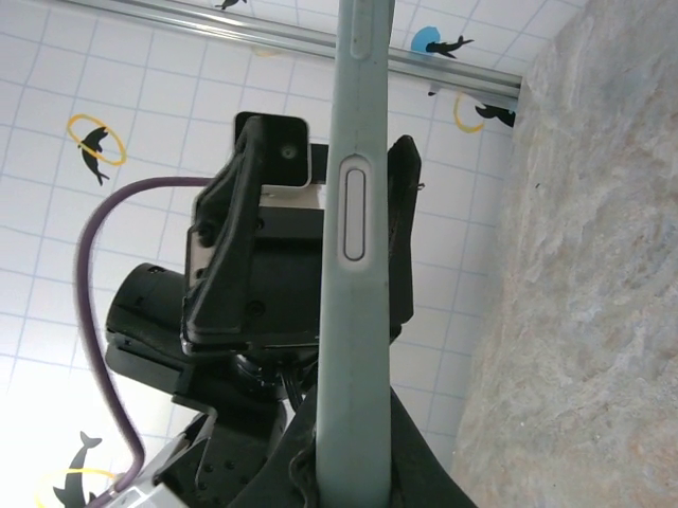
<question>What's the camera's distance to the surface at (404, 73)?</question>
<answer>Depth: 69.9 centimeters.</answer>
<question>From where the camera is, is the surface at (171, 431) the more distant one compared to the surface at (344, 431)?</question>
<answer>Yes</answer>
<question>Depth reading at the surface at (322, 409)?</question>
<answer>Its depth is about 6.8 centimeters.</answer>
